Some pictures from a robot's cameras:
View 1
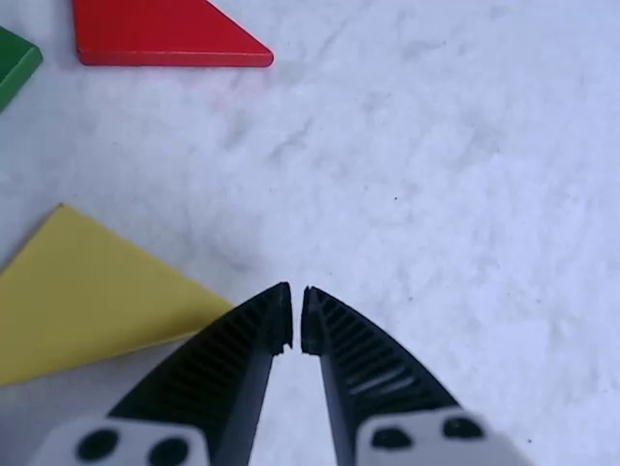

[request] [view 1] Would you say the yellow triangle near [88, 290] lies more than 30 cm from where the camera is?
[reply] no
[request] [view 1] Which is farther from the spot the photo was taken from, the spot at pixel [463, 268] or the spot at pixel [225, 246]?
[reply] spot at pixel [463, 268]
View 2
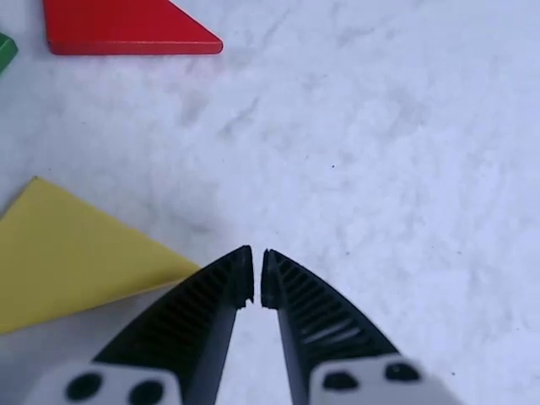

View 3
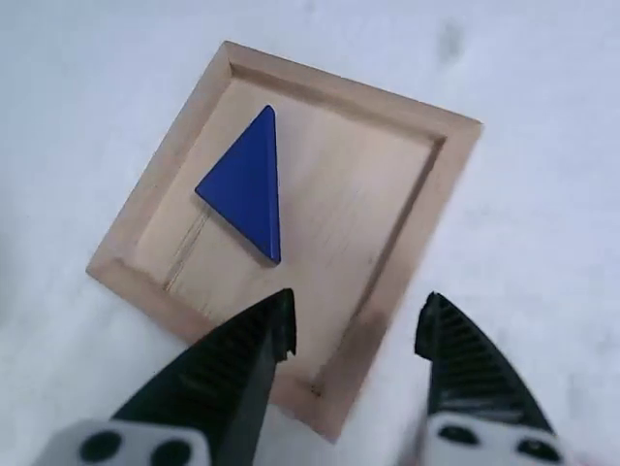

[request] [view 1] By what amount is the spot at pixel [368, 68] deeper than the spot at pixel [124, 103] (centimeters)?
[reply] 3.5
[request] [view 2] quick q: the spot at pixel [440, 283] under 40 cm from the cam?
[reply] yes
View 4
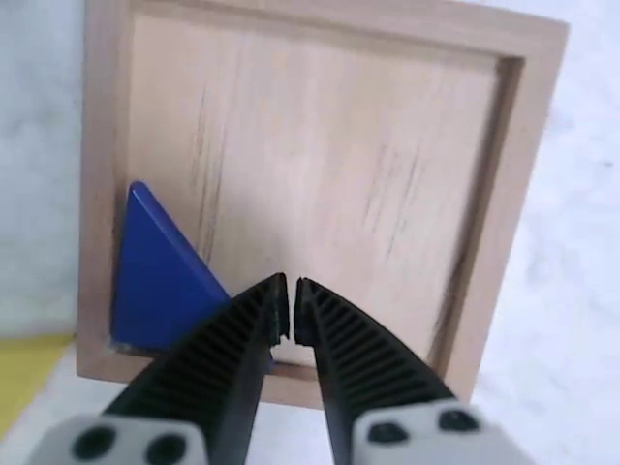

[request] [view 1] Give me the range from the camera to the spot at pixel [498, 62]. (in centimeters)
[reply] 21.2
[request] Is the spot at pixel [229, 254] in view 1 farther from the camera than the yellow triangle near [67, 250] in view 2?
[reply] yes
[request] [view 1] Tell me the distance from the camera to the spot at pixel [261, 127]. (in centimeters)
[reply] 16.8
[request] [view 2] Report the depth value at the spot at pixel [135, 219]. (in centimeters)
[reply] 14.5
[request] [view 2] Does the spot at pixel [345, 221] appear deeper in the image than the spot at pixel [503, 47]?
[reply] no
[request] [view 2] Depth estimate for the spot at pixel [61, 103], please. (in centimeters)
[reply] 14.7
